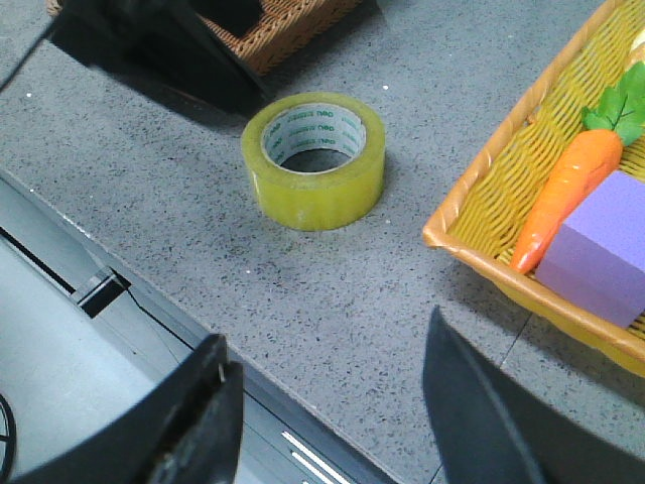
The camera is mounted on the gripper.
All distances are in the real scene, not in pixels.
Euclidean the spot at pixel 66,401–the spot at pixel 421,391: 1.197 meters
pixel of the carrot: 565,192
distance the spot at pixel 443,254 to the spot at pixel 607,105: 0.179 meters
